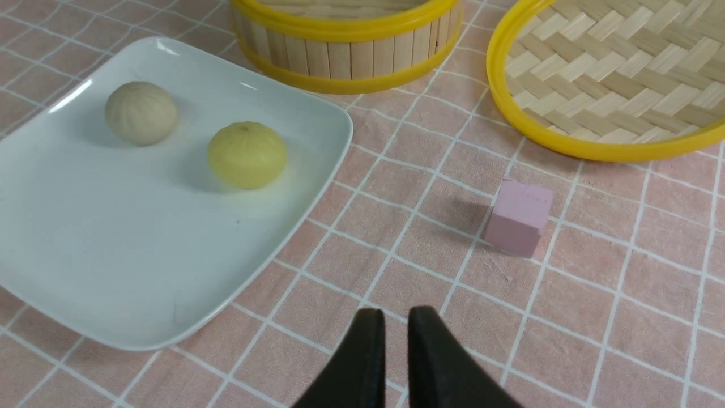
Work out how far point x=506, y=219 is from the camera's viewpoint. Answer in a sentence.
In this image, the depth of point x=506, y=219 is roughly 33.2 cm.
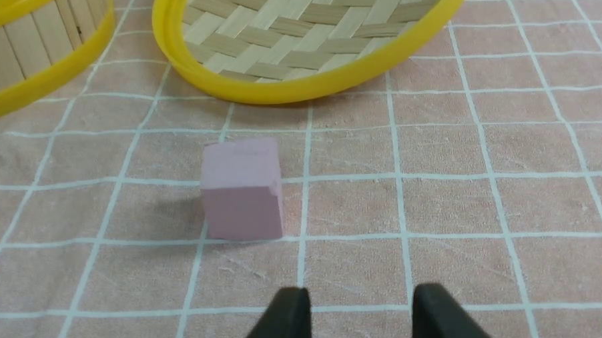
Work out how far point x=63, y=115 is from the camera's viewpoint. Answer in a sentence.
In this image, the depth of point x=63, y=115 is roughly 37.5 cm.
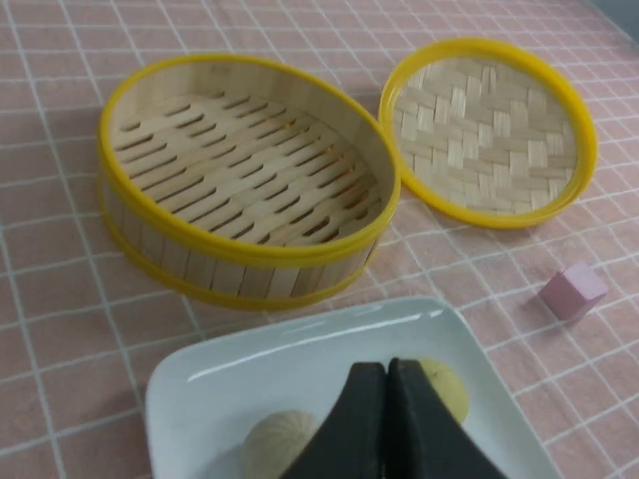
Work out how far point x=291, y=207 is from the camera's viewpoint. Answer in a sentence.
In this image, the depth of point x=291, y=207 is roughly 47.0 cm.
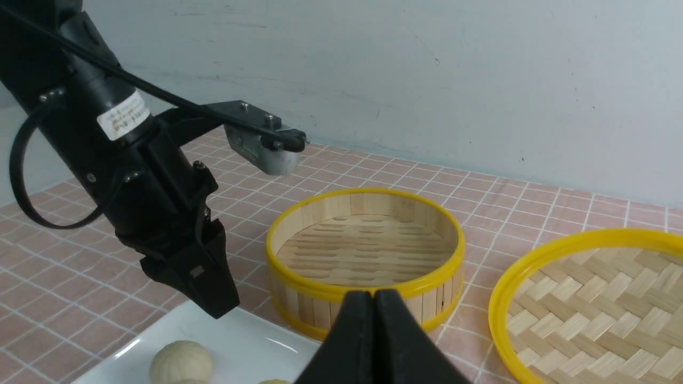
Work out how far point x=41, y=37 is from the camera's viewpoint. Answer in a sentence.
In this image, the depth of point x=41, y=37 is roughly 23.3 cm.
